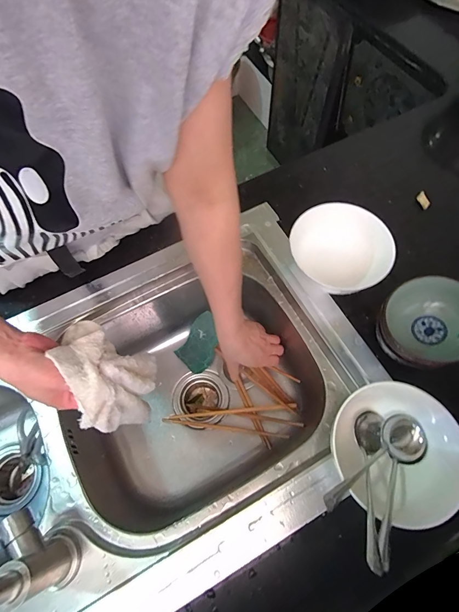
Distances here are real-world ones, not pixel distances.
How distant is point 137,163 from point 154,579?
452 mm

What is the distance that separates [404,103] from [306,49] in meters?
0.412

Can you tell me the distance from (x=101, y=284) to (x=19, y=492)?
0.424 meters

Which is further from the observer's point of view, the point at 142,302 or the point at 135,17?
the point at 142,302

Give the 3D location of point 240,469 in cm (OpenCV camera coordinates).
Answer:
(1.9, 29.0, 58.2)

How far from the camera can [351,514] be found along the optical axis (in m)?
0.401

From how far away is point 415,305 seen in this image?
0.422m

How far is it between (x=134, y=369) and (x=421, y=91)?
928 mm

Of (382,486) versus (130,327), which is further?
(130,327)

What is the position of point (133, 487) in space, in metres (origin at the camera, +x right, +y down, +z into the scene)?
(-0.159, 0.303, 0.546)

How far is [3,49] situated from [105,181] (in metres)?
0.112

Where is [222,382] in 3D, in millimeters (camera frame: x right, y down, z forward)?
(-15, 151, 648)

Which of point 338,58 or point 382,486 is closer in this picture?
point 382,486

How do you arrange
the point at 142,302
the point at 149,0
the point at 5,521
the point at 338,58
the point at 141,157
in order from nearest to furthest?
the point at 149,0, the point at 141,157, the point at 5,521, the point at 142,302, the point at 338,58

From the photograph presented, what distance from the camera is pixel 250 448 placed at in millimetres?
603

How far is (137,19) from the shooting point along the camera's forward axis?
0.190 meters

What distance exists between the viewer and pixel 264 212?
58.2 cm

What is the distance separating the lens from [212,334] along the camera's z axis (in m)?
0.646

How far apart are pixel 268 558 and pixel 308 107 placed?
4.281 feet

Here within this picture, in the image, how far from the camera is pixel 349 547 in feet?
1.272

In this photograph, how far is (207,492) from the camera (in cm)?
56.0

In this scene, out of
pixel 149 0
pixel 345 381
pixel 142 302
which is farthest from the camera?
pixel 142 302

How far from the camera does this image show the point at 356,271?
1.674 feet
